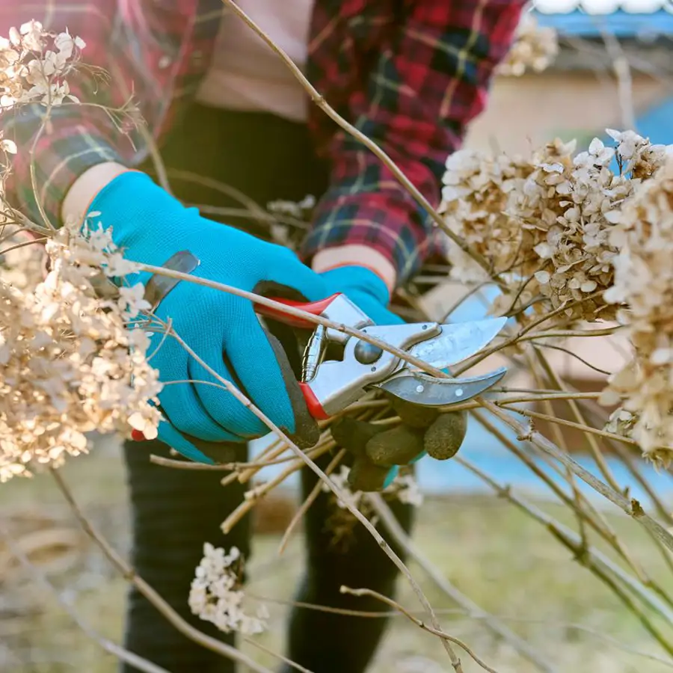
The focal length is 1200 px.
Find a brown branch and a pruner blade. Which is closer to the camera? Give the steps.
Brown branch: at (337, 493), depth ≈ 57.3 cm
Pruner blade: at (443, 358), depth ≈ 66.1 cm
Compare the depths: 57.3 < 66.1
Closer to the camera: brown branch
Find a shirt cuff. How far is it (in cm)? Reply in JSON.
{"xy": [372, 228], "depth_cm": 88.5}
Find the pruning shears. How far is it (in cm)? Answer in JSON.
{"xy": [381, 363], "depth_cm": 66.5}
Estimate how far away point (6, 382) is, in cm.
54.7
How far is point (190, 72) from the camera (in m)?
0.919
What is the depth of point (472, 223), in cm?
70.8
